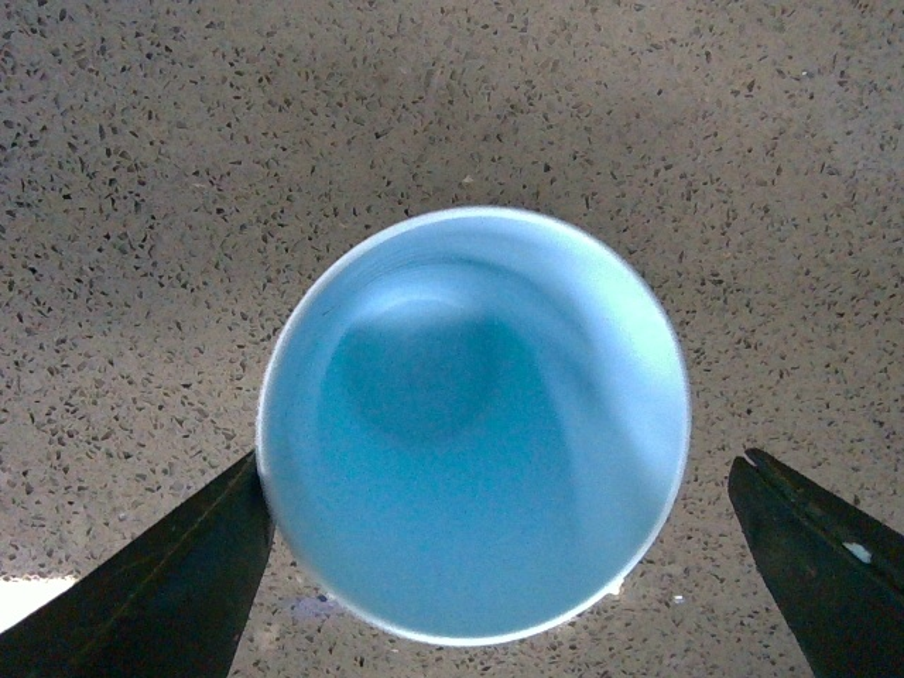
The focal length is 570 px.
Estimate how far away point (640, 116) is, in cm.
18.4
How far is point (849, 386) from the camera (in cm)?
20.1
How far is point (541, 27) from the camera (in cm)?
17.7
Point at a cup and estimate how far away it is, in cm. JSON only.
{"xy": [475, 408], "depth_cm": 17.4}
